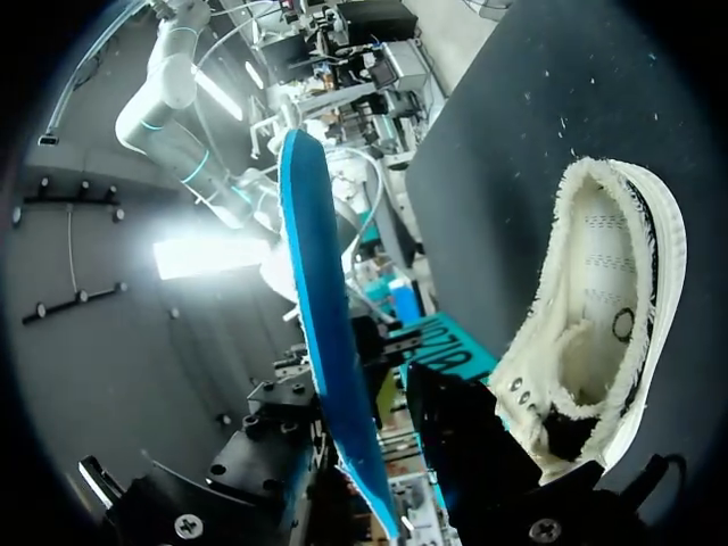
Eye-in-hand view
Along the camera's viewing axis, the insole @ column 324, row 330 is 7 centimeters out.
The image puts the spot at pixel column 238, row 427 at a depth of 241 centimeters.
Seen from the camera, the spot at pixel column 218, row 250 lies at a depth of 216 centimeters.
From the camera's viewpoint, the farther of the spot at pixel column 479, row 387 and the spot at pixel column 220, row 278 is the spot at pixel column 220, row 278.
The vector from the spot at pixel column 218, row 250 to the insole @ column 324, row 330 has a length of 265 centimeters.
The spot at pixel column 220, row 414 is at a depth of 220 centimeters.
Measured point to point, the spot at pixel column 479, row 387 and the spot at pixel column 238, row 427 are 352 centimeters apart.
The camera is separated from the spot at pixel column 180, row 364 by 189 centimeters.
